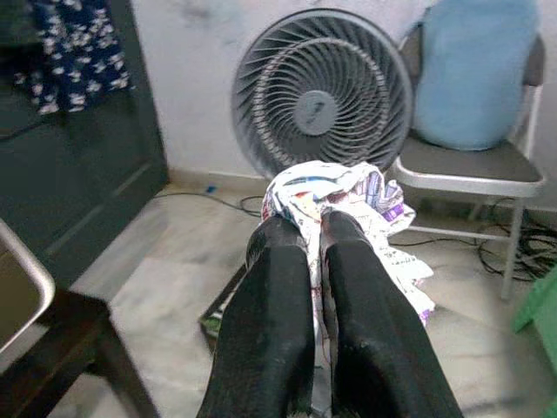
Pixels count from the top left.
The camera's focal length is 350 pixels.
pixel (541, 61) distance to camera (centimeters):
96.3
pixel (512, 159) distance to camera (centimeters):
94.3
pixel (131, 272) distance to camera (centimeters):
114.8
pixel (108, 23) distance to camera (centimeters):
102.3
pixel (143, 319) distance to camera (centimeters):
100.6
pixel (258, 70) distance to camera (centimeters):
49.9
